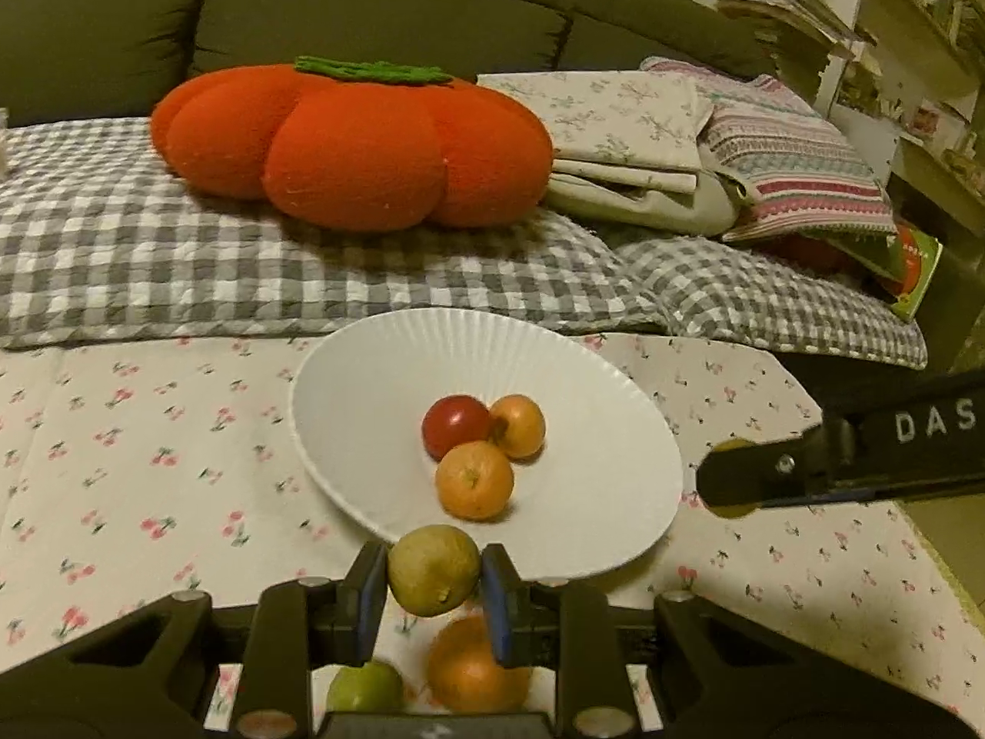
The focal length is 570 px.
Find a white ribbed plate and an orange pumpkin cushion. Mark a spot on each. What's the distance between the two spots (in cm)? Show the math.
White ribbed plate: at (602, 493), depth ~ 29.3 cm
Orange pumpkin cushion: at (350, 156), depth ~ 34.7 cm
Gap across the image ~ 25.8 cm
Depth gap = 34.7 - 29.3 = 5.4 cm
Total distance = sqrt(gap across the image**2 + depth gap**2) = sqrt(25.8**2 + 5.4**2) = 26.4 cm
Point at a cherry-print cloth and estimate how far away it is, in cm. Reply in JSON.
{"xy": [12, 503], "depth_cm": 23.4}
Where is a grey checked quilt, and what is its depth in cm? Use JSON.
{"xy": [89, 246], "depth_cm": 33.7}
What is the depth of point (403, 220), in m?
0.387
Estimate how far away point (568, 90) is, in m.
0.646
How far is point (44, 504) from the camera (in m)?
0.239
